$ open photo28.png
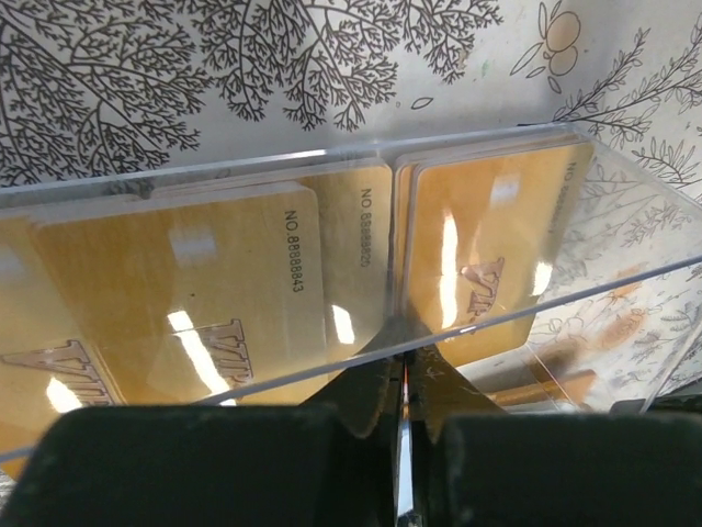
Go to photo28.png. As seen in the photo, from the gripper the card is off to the right.
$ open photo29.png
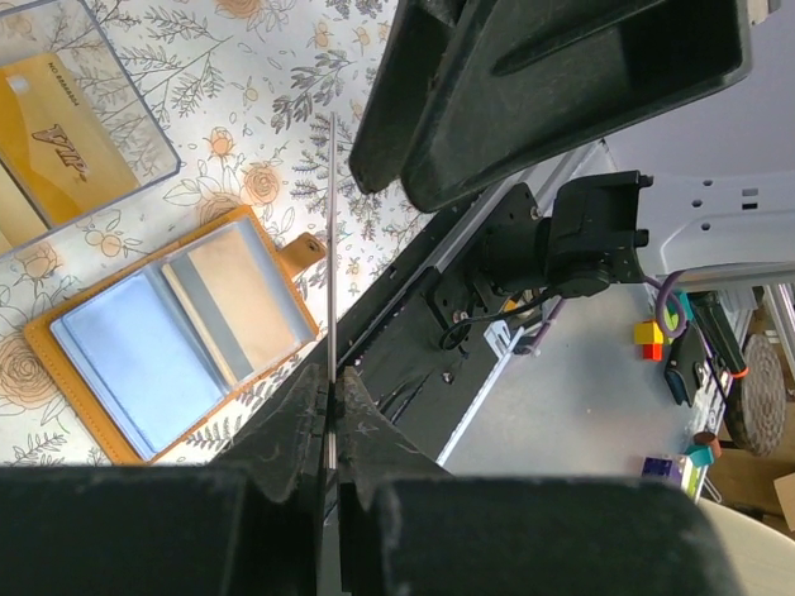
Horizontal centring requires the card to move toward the right.
